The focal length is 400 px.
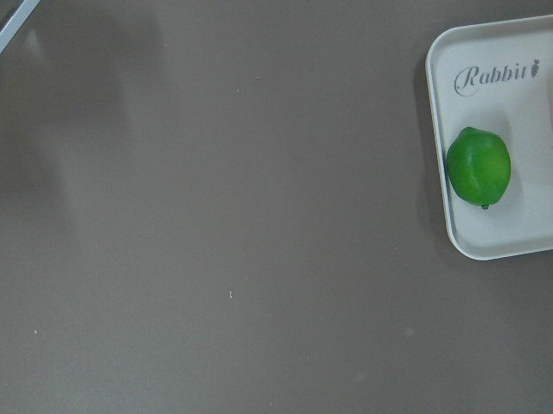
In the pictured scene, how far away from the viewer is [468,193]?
1.160 feet

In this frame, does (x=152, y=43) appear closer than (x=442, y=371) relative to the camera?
Yes

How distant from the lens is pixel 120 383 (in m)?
0.389

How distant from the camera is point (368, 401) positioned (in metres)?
0.399

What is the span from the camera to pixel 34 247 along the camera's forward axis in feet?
1.243

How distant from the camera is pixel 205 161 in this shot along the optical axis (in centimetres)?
38.1

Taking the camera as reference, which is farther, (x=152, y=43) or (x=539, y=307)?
(x=539, y=307)

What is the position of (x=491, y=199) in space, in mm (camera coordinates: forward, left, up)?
(349, -186, 8)

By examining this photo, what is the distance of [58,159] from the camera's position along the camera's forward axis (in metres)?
0.375

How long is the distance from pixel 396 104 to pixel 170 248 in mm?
256

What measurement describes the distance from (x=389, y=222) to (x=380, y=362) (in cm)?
13.9

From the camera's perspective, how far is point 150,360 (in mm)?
389

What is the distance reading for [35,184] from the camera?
0.376 metres

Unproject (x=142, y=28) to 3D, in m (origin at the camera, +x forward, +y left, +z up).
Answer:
(0.372, 0.125, 0.168)

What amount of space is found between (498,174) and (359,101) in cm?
13.8

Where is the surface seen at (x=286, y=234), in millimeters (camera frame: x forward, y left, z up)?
(387, -9, -24)

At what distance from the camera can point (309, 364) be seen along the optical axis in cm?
39.5

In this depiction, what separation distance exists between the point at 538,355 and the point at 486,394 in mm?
66

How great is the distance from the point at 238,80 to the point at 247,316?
8.88 inches

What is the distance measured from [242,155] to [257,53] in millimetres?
96
